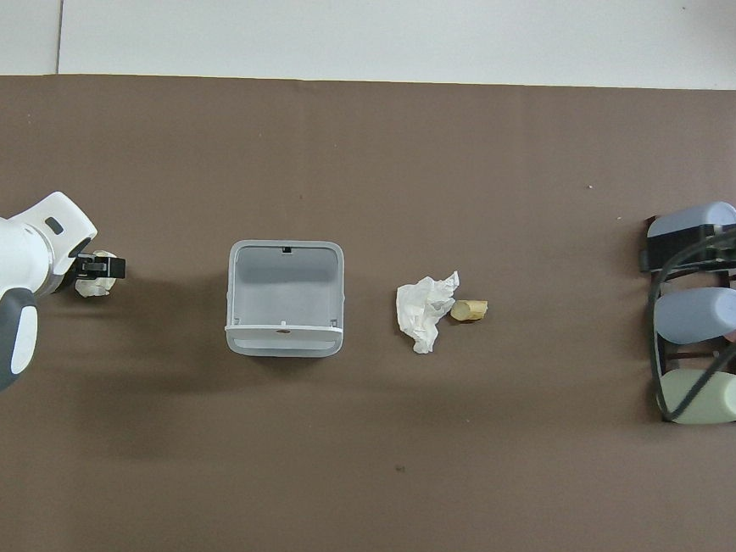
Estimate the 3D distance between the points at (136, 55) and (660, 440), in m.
1.000
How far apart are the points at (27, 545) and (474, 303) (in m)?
0.729
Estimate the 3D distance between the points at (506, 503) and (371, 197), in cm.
49.7
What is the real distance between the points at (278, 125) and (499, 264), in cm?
40.9
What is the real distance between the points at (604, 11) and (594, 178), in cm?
29.3
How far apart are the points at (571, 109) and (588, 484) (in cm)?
58.0
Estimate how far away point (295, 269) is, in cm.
88.2
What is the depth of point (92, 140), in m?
0.919
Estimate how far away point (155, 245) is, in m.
0.893
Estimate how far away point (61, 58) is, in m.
0.932
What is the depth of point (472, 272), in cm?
89.3
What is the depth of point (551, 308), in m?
0.888
